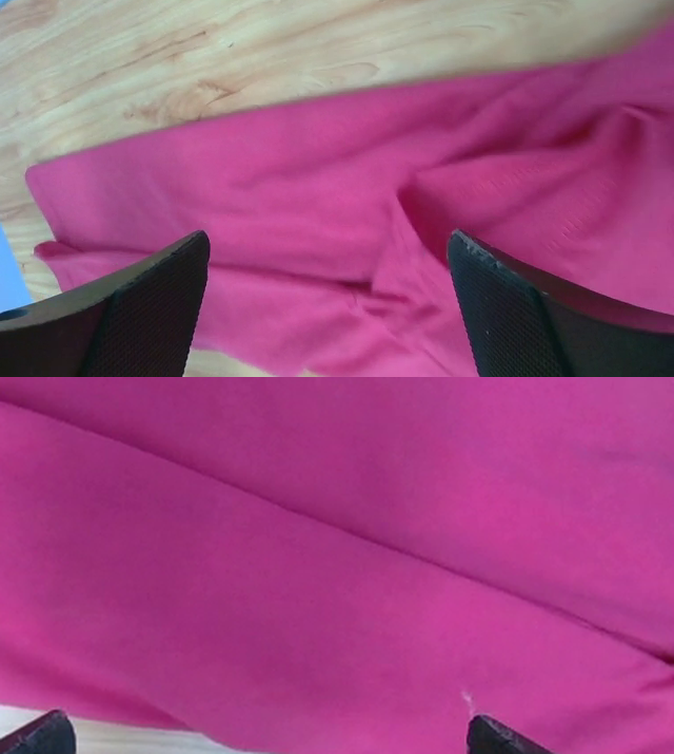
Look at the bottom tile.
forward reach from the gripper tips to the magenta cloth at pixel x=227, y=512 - 11.5 centimeters
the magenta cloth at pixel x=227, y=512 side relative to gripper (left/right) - Left
